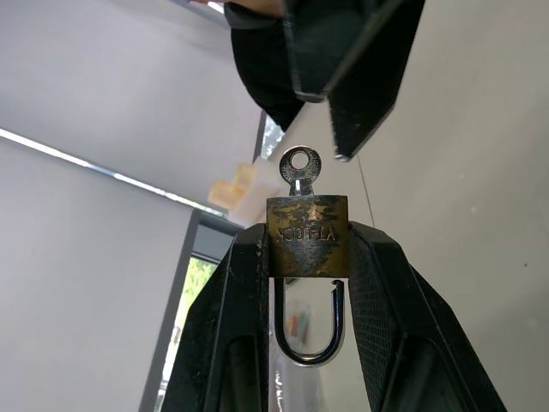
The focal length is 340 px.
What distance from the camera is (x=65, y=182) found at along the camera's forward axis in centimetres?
84.5

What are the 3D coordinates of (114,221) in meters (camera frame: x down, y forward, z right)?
(0.035, 0.844, -0.400)

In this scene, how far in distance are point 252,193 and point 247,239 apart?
567 mm

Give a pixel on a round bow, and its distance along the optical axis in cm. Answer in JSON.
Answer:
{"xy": [300, 167], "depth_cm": 11.1}

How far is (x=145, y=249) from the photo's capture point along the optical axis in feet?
2.75

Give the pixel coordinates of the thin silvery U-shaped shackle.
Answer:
[305,330]

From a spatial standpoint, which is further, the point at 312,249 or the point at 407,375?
the point at 312,249

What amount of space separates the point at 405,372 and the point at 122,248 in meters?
0.85

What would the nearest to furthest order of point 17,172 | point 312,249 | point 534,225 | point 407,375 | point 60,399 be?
point 407,375 → point 312,249 → point 534,225 → point 60,399 → point 17,172

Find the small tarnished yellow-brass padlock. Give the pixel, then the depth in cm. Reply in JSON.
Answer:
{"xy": [307, 235], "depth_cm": 9.4}

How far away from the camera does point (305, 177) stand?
0.11 meters

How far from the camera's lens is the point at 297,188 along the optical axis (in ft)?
0.35

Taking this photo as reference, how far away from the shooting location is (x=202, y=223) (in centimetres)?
99.5

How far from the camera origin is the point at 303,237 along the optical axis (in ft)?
0.31

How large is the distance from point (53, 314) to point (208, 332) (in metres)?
0.78

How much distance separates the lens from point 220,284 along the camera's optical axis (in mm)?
71

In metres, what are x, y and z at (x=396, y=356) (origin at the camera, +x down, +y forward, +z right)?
(0.027, 0.061, 0.022)

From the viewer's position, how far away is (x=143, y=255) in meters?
0.83

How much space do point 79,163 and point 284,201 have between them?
0.95 meters

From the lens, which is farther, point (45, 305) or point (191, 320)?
point (45, 305)
